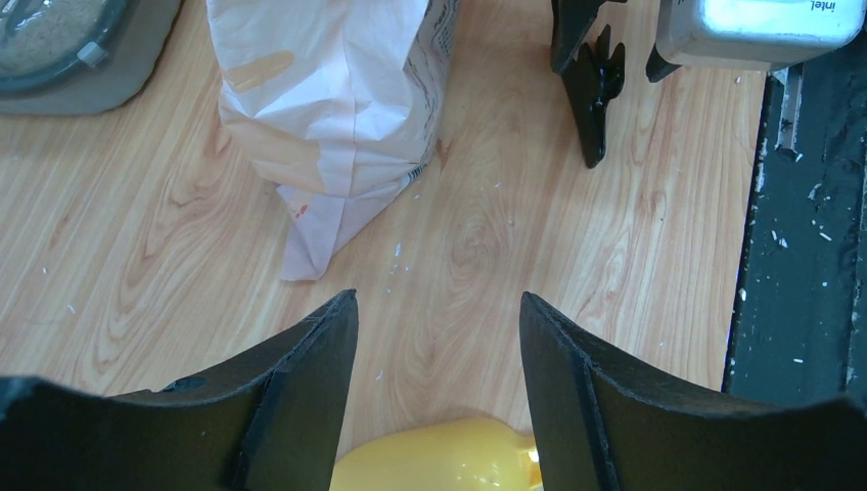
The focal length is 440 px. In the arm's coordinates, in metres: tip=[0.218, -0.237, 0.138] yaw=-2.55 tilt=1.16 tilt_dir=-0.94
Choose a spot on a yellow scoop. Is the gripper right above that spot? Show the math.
Yellow scoop: at (467, 454)
Going straight down, the gripper lands at: (456, 333)
Gap right in the image ≈ 0.007 m
Gap up in the image ≈ -0.066 m
Image right, in the arm's axes = (cos(yaw), sin(yaw)) = (cos(-2.55), sin(-2.55)) = (-0.830, -0.558)
Image up, in the arm's axes = (-sin(yaw), cos(yaw)) = (0.558, -0.830)
Move = gap right × image right + gap up × image up = 0.007 × (-0.830, -0.558) + (-0.066) × (0.558, -0.830) = (-0.043, 0.051) m
Target = tip + move = (0.218, -0.237) + (-0.043, 0.051) = (0.175, -0.186) m
Distance to move = √((-0.043)² + 0.051²) = 0.067 m
Lined up (within 0.02 m)? 0.067 ≥ 0.02, so no
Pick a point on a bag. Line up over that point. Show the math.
Bag: at (335, 63)
Going straight down, the gripper lands at: (456, 333)
Gap right in the image ≈ -0.039 m
Gap up in the image ≈ 0.090 m
Image right, in the arm's axes = (cos(yaw), sin(yaw)) = (cos(-2.55), sin(-2.55)) = (-0.830, -0.558)
Image up, in the arm's axes = (-sin(yaw), cos(yaw)) = (0.558, -0.830)
Move = gap right × image right + gap up × image up = -0.039 × (-0.830, -0.558) + 0.090 × (0.558, -0.830) = (0.083, -0.053) m
Target = tip + move = (0.218, -0.237) + (0.083, -0.053) = (0.301, -0.290) m
Distance to move = √(0.083² + (-0.053)²) = 0.098 m
Lined up to begin with (within 0.02 m)? 0.098 ≥ 0.02, so no
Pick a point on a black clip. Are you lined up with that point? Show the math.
Black clip: at (594, 74)
Going straight down, the gripper lands at: (456, 333)
Gap right in the image ≈ 0.086 m
Gap up in the image ≈ 0.152 m
Image right, in the arm's axes = (cos(yaw), sin(yaw)) = (cos(-2.55), sin(-2.55)) = (-0.830, -0.558)
Image up, in the arm's axes = (-sin(yaw), cos(yaw)) = (0.558, -0.830)
Move = gap right × image right + gap up × image up = 0.086 × (-0.830, -0.558) + 0.152 × (0.558, -0.830) = (0.013, -0.174) m
Target = tip + move = (0.218, -0.237) + (0.013, -0.174) = (0.231, -0.411) m
Distance to move = √(0.013² + (-0.174)²) = 0.174 m
Lined up (within 0.02 m)? 0.174 ≥ 0.02, so no
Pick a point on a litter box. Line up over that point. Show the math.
Litter box: at (80, 45)
Going straight down, the gripper lands at: (456, 333)
Gap right in the image ≈ -0.219 m
Gap up in the image ≈ 0.159 m
Image right, in the arm's axes = (cos(yaw), sin(yaw)) = (cos(-2.55), sin(-2.55)) = (-0.830, -0.558)
Image up, in the arm's axes = (-sin(yaw), cos(yaw)) = (0.558, -0.830)
Move = gap right × image right + gap up × image up = -0.219 × (-0.830, -0.558) + 0.159 × (0.558, -0.830) = (0.270, -0.010) m
Target = tip + move = (0.218, -0.237) + (0.270, -0.010) = (0.488, -0.247) m
Distance to move = √(0.270² + (-0.010)²) = 0.270 m
Lined up to begin with (within 0.02 m)? 0.270 ≥ 0.02, so no
